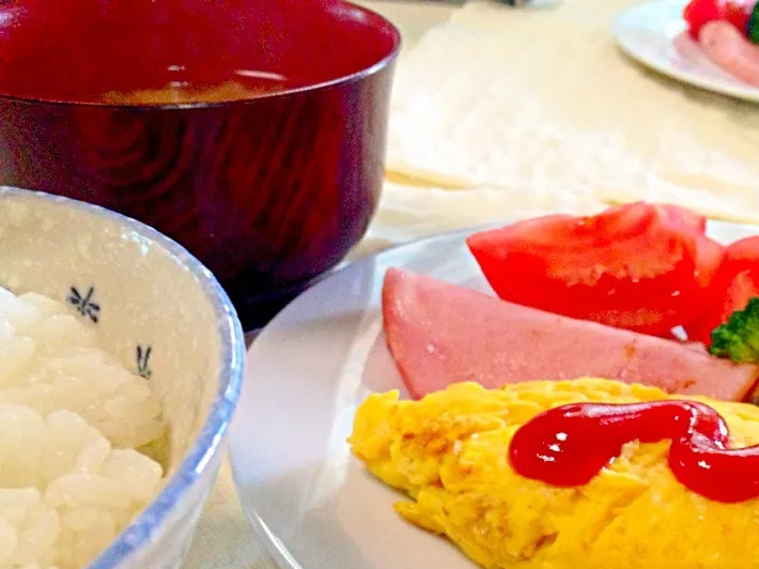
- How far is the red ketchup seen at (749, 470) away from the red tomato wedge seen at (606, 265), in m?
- 0.102 meters
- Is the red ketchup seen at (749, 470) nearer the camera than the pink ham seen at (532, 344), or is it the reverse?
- the red ketchup
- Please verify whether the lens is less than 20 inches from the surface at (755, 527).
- yes
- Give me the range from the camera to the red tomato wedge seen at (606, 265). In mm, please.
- 346 millimeters
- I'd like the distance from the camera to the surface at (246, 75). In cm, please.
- 34.9 centimeters
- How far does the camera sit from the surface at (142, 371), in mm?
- 237 millimeters
